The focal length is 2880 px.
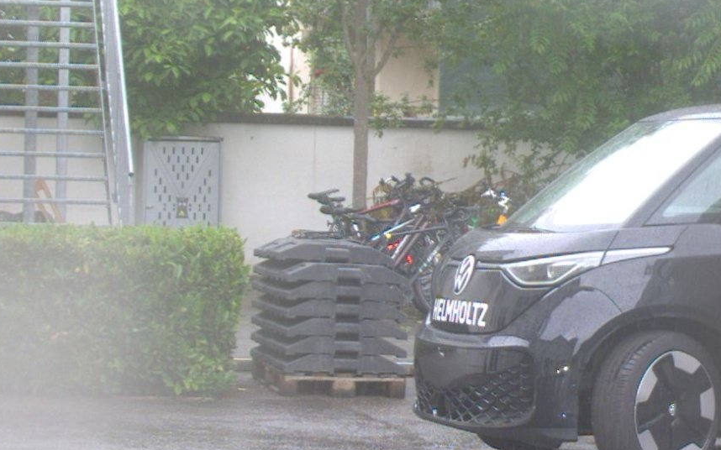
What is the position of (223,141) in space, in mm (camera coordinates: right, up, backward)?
(-1451, 879, -30412)

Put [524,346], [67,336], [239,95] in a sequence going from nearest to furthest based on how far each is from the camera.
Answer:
[524,346]
[67,336]
[239,95]

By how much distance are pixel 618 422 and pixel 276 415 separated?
111 inches

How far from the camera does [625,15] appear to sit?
27476mm

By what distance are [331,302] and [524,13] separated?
978 cm

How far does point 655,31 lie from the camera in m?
27.1

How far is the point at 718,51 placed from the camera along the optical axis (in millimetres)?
26339

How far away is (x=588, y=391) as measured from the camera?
13.8 metres

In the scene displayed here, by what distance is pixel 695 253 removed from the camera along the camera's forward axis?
1382 cm

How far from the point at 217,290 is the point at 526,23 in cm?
1090

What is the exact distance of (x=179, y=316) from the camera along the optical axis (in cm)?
1752

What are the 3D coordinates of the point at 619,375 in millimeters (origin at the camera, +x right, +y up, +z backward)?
(1275, -737, -14144)

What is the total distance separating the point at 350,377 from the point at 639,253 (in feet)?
16.3

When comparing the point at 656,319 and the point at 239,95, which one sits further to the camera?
the point at 239,95

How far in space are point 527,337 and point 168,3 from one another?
16.4 meters

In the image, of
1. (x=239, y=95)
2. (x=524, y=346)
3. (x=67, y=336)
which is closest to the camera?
(x=524, y=346)

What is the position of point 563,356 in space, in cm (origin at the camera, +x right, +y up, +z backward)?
(97, -63, -1378)

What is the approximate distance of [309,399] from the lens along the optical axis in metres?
17.9

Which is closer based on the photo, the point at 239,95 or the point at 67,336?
the point at 67,336

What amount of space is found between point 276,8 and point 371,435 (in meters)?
15.1

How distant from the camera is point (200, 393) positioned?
57.8ft

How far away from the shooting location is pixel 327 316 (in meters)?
18.1
